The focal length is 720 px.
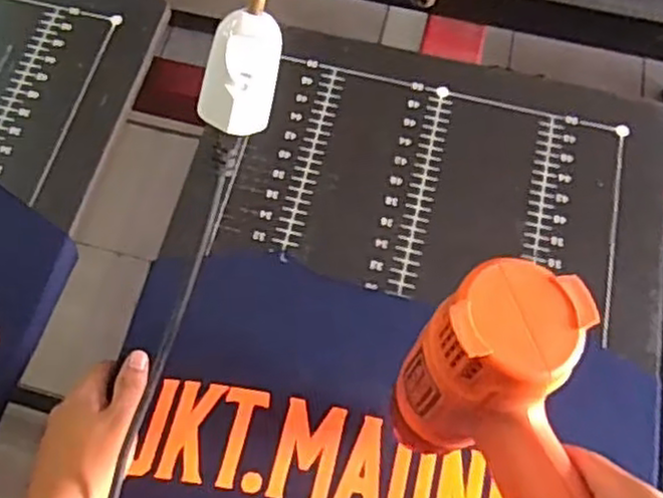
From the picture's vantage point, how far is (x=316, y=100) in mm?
653

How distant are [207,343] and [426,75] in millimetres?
324

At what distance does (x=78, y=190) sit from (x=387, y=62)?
0.31m

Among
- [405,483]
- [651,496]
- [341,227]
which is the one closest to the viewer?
[651,496]

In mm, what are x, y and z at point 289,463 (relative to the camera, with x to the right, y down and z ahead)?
(-31, 156, 540)

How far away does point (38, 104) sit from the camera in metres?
0.64

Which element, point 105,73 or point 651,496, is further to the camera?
point 105,73

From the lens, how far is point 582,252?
0.61 meters

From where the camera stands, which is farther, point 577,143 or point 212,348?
point 577,143

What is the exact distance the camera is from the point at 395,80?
2.183 feet

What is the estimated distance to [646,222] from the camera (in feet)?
2.05

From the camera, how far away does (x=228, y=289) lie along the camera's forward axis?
578mm

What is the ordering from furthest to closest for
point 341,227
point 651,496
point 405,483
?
1. point 341,227
2. point 405,483
3. point 651,496

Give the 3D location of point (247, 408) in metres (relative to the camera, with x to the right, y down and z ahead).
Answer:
(-0.064, 0.119, 0.551)

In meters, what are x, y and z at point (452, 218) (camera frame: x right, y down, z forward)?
(0.101, -0.027, 0.621)

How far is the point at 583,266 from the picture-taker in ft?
2.00

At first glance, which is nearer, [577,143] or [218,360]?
[218,360]

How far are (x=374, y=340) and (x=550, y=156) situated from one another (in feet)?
0.77

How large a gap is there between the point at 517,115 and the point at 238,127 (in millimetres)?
334

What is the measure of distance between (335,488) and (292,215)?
0.22 meters

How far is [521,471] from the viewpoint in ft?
1.19

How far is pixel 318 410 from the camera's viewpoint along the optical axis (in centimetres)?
55.5

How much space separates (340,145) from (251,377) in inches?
8.59
